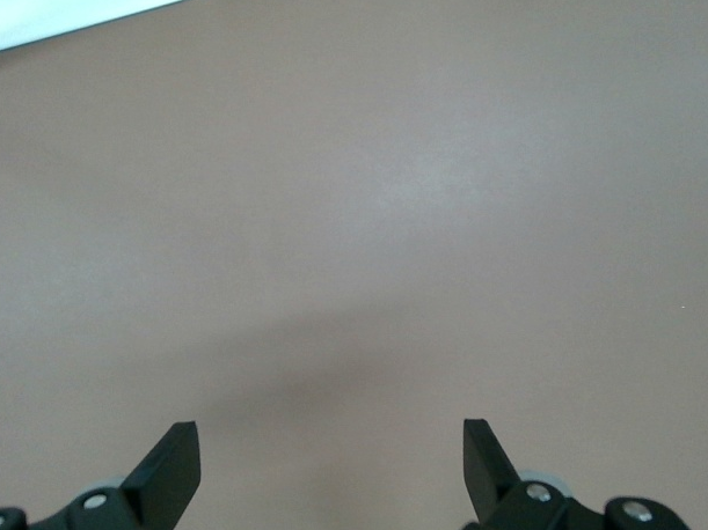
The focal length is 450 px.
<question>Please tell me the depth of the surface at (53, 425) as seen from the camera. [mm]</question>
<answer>687</answer>
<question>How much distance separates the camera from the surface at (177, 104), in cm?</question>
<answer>68.0</answer>
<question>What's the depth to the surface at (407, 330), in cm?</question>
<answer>65.8</answer>
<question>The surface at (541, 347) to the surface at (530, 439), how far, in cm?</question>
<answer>13.4</answer>
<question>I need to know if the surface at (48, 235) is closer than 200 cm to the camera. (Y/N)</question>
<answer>Y</answer>
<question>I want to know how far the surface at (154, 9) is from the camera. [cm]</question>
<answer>68.5</answer>
